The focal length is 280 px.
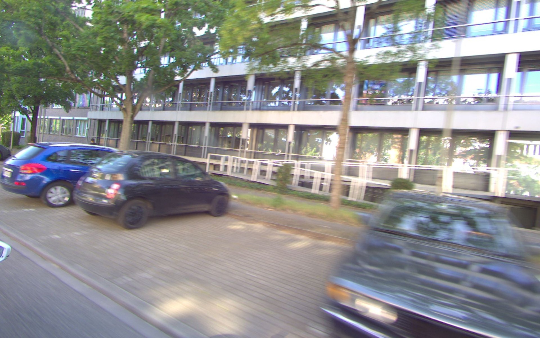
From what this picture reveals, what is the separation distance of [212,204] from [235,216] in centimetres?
83

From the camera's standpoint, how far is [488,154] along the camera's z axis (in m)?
14.4

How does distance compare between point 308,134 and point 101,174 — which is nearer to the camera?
point 101,174

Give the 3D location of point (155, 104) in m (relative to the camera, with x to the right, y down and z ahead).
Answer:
(-11.07, -6.63, 26.49)

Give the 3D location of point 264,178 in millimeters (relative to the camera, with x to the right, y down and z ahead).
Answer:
(-399, 117, 17545)

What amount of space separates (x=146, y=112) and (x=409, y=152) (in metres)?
23.3

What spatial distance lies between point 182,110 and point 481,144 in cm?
2298

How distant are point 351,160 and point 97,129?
102 ft

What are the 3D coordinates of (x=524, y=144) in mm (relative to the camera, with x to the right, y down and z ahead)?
(12769, -1548, 13986)

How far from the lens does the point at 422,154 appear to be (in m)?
15.9

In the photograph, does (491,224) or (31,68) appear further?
(31,68)

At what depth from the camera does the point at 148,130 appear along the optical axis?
2862 centimetres

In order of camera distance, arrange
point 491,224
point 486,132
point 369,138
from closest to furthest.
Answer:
point 491,224 < point 486,132 < point 369,138

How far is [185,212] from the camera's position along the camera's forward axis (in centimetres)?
656

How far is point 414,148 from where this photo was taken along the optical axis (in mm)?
15028

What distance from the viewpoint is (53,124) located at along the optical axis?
130ft

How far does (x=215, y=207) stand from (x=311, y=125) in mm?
12236

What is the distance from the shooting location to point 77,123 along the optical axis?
3614cm

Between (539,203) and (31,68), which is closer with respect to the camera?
(539,203)

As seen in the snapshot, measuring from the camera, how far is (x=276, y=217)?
7875mm

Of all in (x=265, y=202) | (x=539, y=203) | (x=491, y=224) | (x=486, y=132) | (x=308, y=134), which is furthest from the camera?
(x=308, y=134)

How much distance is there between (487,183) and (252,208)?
1284 centimetres

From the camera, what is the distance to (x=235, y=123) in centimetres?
2149
